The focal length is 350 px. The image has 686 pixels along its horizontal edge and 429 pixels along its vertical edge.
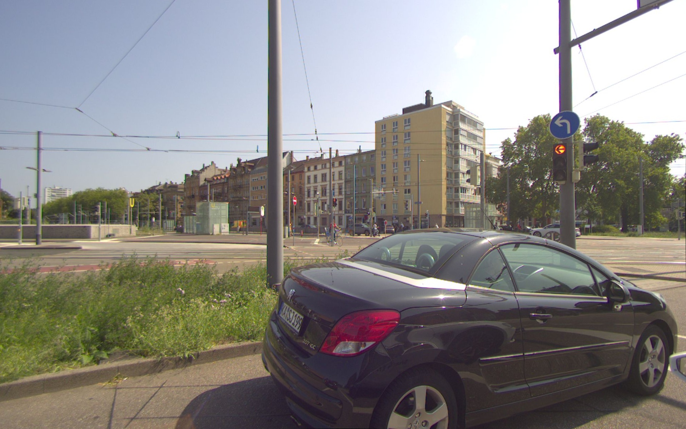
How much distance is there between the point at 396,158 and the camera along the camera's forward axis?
71.5 m

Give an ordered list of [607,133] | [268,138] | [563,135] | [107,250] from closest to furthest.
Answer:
1. [268,138]
2. [563,135]
3. [107,250]
4. [607,133]

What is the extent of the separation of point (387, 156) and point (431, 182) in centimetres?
1165

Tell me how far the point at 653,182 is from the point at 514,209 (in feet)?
78.3

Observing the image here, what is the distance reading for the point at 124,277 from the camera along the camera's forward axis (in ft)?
19.7

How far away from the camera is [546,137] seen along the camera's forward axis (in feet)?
26.3

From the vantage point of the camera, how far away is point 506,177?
2455 inches

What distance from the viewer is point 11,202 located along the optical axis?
24173 millimetres

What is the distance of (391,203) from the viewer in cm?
7252

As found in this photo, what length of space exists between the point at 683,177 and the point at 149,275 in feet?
272

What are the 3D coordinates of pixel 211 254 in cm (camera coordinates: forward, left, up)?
(1619, 616, -163)

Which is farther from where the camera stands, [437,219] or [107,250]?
[437,219]

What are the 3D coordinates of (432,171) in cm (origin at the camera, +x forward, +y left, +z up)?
(6598, -1625, 832)

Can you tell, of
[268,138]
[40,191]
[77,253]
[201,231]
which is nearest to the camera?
[268,138]

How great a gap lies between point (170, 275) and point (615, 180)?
6614cm

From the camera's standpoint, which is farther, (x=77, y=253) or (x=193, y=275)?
(x=77, y=253)

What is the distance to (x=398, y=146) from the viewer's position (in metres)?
71.1

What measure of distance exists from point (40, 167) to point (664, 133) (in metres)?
86.9

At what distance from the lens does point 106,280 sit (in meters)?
5.78

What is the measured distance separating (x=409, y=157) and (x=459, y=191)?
11.4 meters

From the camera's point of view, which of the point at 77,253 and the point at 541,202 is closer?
the point at 77,253

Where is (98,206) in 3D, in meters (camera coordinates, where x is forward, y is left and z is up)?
(32.75, 23.05, 0.99)

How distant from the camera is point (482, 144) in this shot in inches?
3132
